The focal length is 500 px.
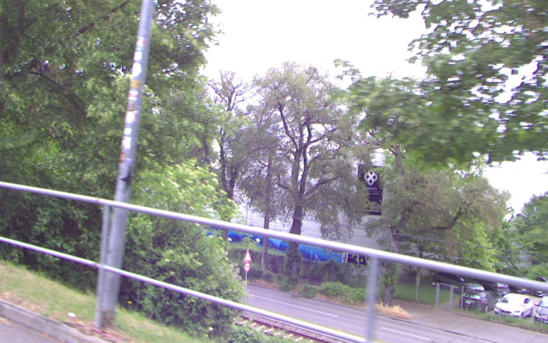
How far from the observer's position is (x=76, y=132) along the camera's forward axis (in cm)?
797

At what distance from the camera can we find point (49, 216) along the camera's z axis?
29.0ft

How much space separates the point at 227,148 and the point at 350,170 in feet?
41.9

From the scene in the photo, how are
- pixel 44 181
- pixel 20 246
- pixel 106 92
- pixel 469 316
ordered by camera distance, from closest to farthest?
pixel 106 92, pixel 20 246, pixel 44 181, pixel 469 316

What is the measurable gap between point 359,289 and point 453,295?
6.69 meters

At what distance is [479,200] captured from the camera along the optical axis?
101 feet

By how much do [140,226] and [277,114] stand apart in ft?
113

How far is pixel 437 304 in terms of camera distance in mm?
36683

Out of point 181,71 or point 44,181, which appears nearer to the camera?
point 181,71

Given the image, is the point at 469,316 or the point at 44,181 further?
the point at 469,316

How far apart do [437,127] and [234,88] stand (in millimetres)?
39314

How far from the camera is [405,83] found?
4586 millimetres

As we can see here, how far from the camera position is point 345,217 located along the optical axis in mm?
46023

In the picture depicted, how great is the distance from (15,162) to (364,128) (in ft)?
21.5

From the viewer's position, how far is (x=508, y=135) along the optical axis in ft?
14.2

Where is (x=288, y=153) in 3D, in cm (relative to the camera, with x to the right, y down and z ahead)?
(103, -130, 3704)

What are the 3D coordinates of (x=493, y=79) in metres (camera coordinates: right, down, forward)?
(1.92, -0.77, 4.41)

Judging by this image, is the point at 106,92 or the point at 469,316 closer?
the point at 106,92

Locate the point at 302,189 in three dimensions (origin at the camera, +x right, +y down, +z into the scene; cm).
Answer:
(219, 131, 3869)

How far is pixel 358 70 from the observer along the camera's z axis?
4.52 meters

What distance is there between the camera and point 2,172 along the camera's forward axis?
847 cm

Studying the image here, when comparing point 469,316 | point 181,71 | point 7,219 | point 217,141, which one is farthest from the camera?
point 469,316

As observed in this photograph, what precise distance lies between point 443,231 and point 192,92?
30.9 m
